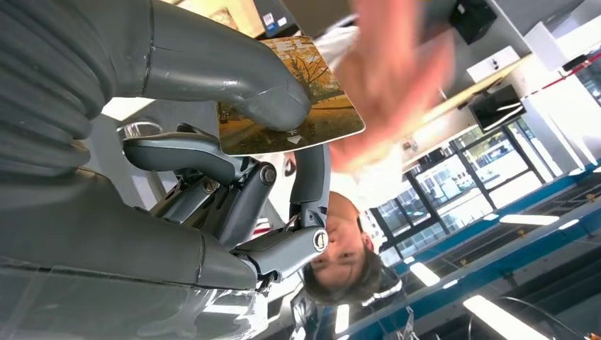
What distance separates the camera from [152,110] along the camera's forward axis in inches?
77.39

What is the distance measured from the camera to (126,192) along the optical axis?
1.335 m

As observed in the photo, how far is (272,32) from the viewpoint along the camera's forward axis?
590 millimetres
